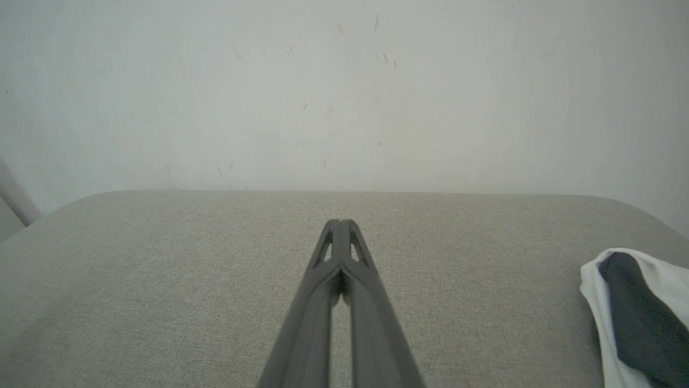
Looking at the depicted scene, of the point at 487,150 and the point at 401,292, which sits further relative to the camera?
the point at 487,150

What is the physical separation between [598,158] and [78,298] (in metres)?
0.868

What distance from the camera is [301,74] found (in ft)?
1.676

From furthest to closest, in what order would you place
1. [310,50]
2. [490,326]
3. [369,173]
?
[369,173] > [310,50] > [490,326]

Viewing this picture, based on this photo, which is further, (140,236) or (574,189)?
(574,189)

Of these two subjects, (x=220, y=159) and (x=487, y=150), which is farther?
(x=220, y=159)

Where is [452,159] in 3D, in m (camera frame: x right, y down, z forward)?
(0.235, -0.072, 0.566)

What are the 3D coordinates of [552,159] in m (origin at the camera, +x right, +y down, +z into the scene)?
(0.434, -0.070, 0.539)

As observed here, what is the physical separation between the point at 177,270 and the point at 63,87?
25.26 inches

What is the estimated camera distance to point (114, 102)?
592 millimetres

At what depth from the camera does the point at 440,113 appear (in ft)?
1.705

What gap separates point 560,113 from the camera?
491 mm

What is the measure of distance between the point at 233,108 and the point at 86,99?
1.207 ft

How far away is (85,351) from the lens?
22.3cm

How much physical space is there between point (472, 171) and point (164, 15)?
0.685 metres

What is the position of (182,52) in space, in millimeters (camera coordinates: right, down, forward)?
(-316, -278, 517)

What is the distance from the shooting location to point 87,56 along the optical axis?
0.543 meters

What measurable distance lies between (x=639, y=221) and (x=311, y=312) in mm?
535

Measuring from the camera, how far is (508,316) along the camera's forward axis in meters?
0.234

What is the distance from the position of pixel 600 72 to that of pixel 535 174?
0.698ft

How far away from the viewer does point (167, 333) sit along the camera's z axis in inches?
9.14

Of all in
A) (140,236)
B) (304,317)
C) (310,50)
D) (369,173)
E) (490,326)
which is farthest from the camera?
(369,173)

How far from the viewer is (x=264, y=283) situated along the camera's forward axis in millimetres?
276
